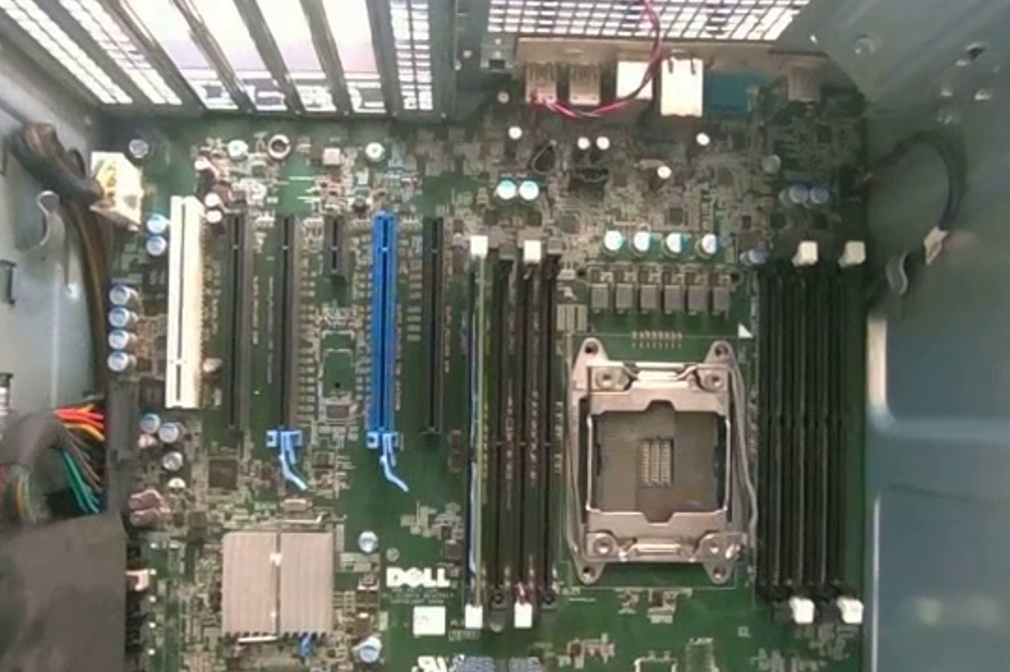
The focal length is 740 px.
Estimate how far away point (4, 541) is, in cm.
21.2
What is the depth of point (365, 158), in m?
0.317
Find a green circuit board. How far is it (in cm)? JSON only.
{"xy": [686, 646], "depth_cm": 31.6}
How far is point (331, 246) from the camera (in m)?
0.309
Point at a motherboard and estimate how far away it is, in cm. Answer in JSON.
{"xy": [449, 359], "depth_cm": 31.6}
